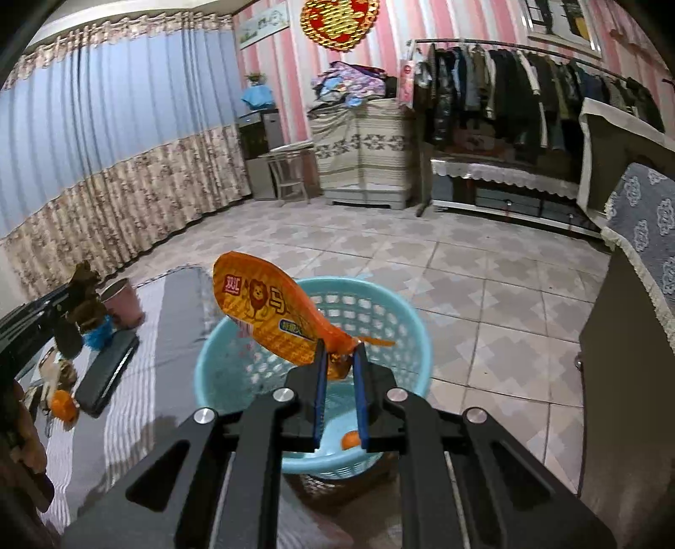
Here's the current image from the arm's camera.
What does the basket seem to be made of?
The basket seems to be made of plastic.
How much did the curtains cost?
Can't tell from the photo.
I'd like the distance from the camera to the tiled floor @ <485, 275>. (in feet) Leave out the unit.
3.7
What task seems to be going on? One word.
Tidying
Not the pixel distance, the real one: how far is the point at <502, 168> from the tiled floor @ <485, 275>? (in feet) Leave out the unit.
2.9
